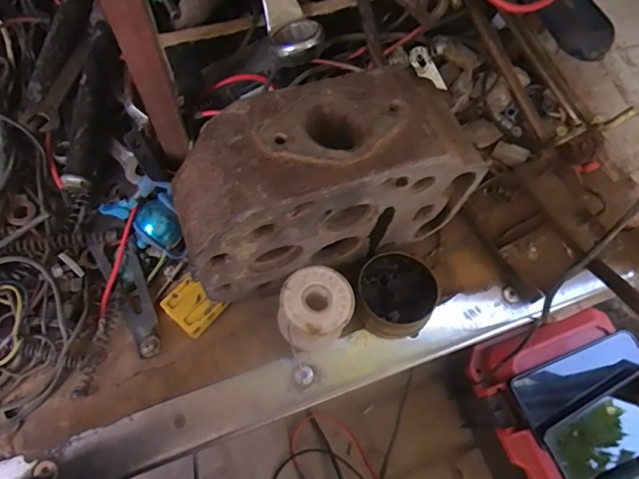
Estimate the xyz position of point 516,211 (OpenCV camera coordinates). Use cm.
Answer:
(18.1, -2.6, 41.3)

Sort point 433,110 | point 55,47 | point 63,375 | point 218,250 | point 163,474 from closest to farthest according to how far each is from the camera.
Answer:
point 218,250 → point 433,110 → point 63,375 → point 55,47 → point 163,474

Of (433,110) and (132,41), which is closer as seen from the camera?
(132,41)

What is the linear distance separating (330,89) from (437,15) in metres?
0.12

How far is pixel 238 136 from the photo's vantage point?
0.25 m

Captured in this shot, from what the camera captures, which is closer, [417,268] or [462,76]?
[417,268]

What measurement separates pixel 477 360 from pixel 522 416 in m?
0.08

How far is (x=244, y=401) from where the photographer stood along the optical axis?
0.34 meters

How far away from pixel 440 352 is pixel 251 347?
0.530 ft

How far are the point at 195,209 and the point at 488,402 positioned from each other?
435 mm

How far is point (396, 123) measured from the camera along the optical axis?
262 millimetres

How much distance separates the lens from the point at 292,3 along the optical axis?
337 mm

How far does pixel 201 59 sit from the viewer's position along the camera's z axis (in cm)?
36.2

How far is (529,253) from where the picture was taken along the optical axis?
0.41 meters

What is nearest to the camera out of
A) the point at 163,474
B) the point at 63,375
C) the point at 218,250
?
the point at 218,250

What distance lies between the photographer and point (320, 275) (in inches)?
13.12

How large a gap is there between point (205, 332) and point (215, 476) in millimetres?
344

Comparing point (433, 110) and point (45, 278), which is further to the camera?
point (45, 278)

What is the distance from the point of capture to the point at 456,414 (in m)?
0.65

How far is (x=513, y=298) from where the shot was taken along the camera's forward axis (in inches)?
15.69

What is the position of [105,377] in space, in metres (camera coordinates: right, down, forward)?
(-0.169, 0.109, 0.334)

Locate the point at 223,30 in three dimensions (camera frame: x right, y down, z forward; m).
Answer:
(-0.077, -0.168, 0.346)
